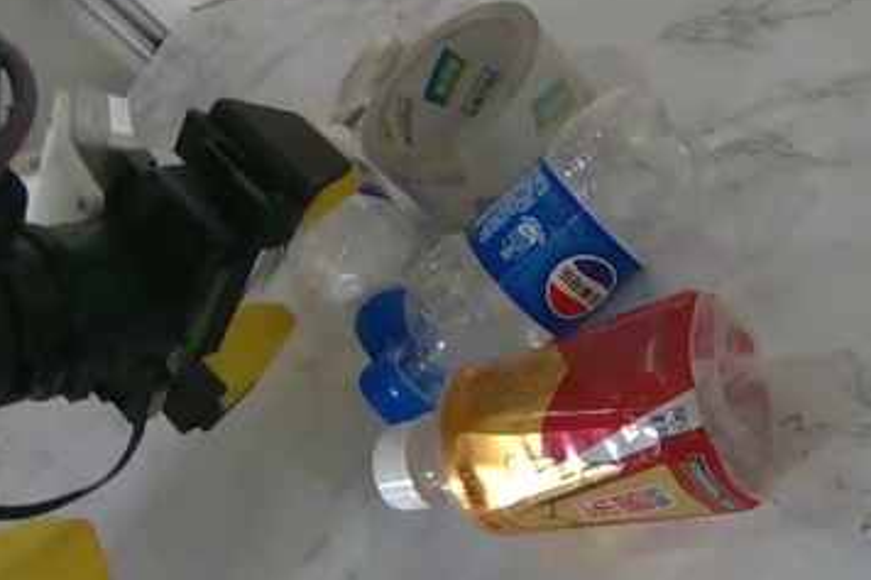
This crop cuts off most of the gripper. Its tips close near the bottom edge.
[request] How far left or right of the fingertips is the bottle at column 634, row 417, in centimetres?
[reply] 1.4 cm to the right
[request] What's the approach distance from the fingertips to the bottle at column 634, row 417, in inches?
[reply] 5.8 in
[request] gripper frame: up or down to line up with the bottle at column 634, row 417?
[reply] down
